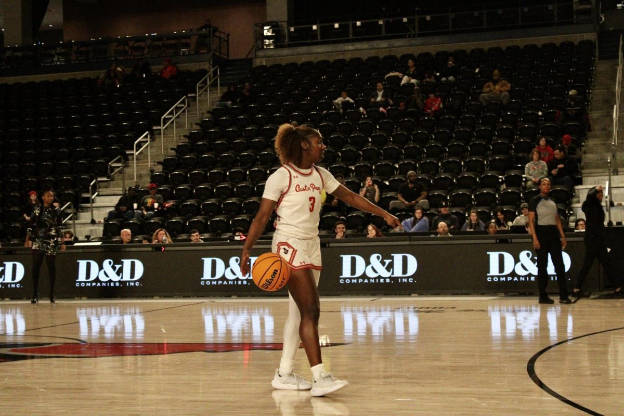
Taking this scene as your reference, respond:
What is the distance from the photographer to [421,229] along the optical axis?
13945mm

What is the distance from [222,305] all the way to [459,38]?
47.4 ft

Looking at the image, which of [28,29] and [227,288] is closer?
[227,288]

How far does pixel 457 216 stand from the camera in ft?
48.6

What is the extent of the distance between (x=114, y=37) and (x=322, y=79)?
46.4ft

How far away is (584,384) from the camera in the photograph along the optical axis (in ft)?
15.9

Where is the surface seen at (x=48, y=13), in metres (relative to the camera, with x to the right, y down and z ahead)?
(-12.88, -9.48, 36.72)

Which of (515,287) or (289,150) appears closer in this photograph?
(289,150)

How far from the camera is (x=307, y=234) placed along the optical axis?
5.01m

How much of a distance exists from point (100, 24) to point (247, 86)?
1333 centimetres

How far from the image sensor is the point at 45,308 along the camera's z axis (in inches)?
498

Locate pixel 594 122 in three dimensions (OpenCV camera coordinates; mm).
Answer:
(7107, -2155, 18953)

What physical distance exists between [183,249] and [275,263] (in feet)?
31.0

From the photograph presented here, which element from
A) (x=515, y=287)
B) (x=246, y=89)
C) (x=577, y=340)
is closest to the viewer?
(x=577, y=340)

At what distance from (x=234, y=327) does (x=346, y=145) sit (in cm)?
1034

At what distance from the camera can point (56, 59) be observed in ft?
95.2

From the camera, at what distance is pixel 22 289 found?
14789 mm

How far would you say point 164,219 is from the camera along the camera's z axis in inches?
677

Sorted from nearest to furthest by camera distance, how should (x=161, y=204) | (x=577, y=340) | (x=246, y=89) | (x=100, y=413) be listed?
(x=100, y=413) → (x=577, y=340) → (x=161, y=204) → (x=246, y=89)

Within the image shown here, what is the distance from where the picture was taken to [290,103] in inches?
839

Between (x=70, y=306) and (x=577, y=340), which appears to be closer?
(x=577, y=340)

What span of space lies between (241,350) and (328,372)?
1469 mm

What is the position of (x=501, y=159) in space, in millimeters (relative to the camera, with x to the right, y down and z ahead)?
(4094, -1053, 16297)
